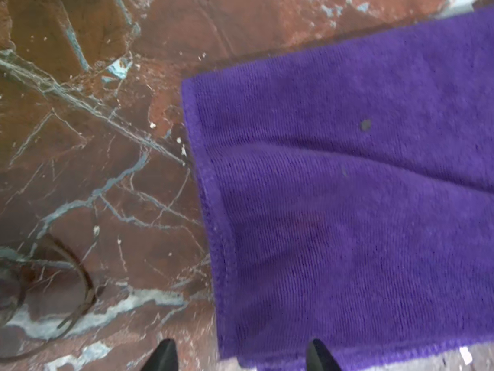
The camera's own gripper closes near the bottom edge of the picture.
<question>In the direction the gripper is pointing, how far off is the purple towel at (429, 166)?</question>
<answer>The axial distance from the jaws to the purple towel at (429, 166) is 6.2 centimetres.</answer>
<question>If I want the fingers aimed exactly at the purple towel at (429, 166), how do I shift them without going forward?</question>
<answer>In the plane at right angles to the fingers, the tool must move to align with the purple towel at (429, 166) by 8.8 centimetres right and 3.7 centimetres up.</answer>
